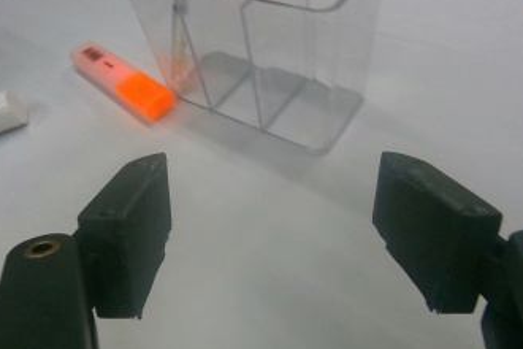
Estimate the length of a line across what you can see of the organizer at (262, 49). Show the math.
Real size ≈ 13.0 cm
Edges: (162, 70), (366, 70)
Size in the image = 366 − 162 = 204 px
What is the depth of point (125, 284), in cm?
7.2
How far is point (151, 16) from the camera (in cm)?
20.0
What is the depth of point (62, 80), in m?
0.284
